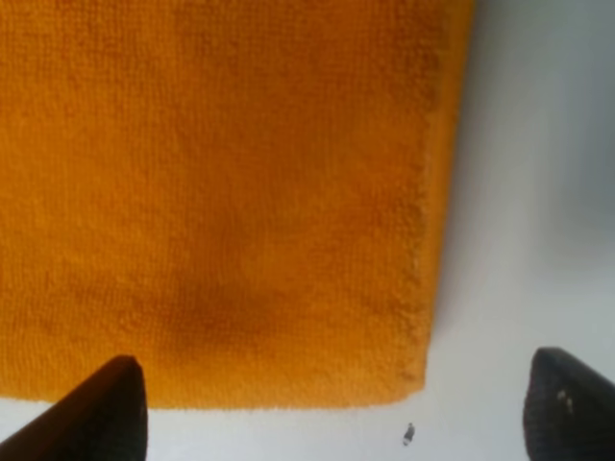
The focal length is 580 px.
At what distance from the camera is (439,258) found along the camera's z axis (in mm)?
134

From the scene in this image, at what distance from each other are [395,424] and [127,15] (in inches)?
4.68

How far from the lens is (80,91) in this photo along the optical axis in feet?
0.426

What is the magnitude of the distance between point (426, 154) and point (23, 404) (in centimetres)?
12.5

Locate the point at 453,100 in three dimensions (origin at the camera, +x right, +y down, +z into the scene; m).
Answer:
(0.031, -0.027, 0.126)

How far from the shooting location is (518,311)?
0.144 meters

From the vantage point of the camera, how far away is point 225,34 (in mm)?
125

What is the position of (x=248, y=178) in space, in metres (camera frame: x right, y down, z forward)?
(-0.013, -0.011, 0.133)

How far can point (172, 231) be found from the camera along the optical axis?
0.453 feet

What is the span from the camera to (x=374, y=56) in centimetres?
12.1

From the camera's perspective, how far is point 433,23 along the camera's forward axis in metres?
0.119

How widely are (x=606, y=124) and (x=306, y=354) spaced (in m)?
0.085

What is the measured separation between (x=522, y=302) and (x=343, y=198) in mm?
52

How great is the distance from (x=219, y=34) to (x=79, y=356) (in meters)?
0.084

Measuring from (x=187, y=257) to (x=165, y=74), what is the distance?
42 millimetres

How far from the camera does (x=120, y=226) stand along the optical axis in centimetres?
13.8

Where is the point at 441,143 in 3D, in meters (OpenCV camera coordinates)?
(0.029, -0.018, 0.127)

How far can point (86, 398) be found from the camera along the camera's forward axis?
3.59 inches
